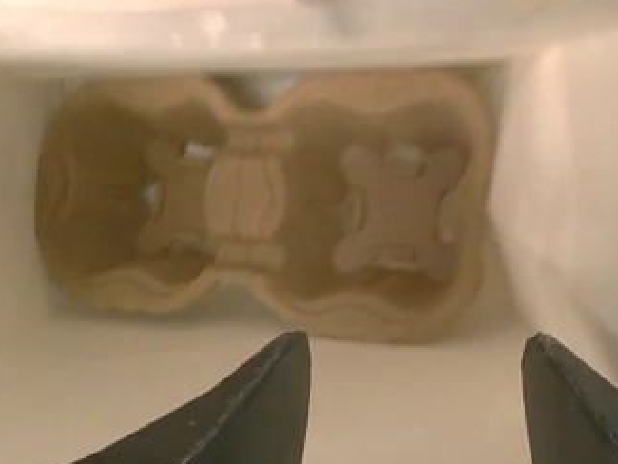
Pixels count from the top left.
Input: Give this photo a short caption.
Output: Empty two-cup carrier near gripper fingers
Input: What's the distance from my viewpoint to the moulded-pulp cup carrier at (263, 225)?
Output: Approx. 33.5 cm
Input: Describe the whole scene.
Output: A brown moulded-pulp cup carrier with two empty cup spaces lies on a pale surface. Two dark gripper fingers reach in from the bottom of the picture. Blurry pale shapes run along the top and right side.
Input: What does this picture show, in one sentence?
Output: It shows a gripper's dark fingers near an empty brown cup carrier on a pale surface, seen from above.
